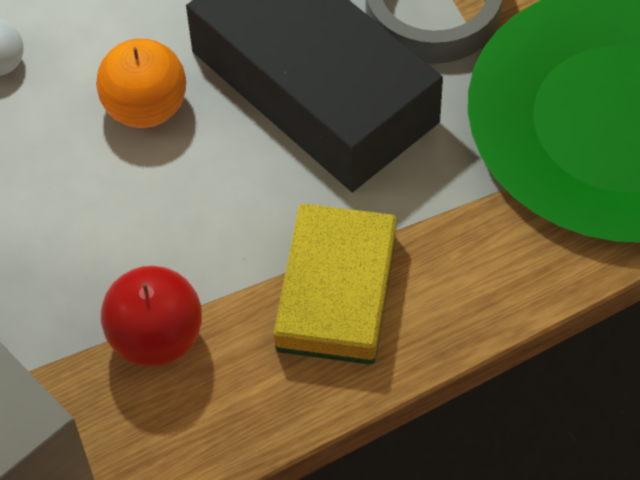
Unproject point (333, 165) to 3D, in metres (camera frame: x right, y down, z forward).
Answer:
(0.009, -0.050, 1.150)

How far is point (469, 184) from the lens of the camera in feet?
3.798

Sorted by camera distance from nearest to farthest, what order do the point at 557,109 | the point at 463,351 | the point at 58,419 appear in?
the point at 58,419
the point at 463,351
the point at 557,109

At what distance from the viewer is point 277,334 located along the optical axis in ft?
3.525

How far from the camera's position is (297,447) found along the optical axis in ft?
3.480

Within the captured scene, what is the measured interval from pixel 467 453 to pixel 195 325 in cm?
70.3

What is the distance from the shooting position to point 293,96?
44.57 inches

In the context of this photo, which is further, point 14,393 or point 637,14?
point 637,14

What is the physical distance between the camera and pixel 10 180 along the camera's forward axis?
3.829 feet

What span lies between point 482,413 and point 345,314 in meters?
0.684

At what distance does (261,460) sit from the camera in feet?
3.467

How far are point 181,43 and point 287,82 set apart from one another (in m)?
0.121

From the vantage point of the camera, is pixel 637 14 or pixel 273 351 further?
pixel 637 14

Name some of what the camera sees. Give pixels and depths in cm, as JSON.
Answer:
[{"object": "box", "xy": [321, 78], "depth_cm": 113.9}]

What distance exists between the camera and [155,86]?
3.758 feet

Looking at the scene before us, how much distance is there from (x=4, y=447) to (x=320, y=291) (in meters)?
0.231

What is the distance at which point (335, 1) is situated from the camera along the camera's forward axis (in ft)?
3.847

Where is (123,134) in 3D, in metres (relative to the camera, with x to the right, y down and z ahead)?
(-0.135, -0.073, 1.185)
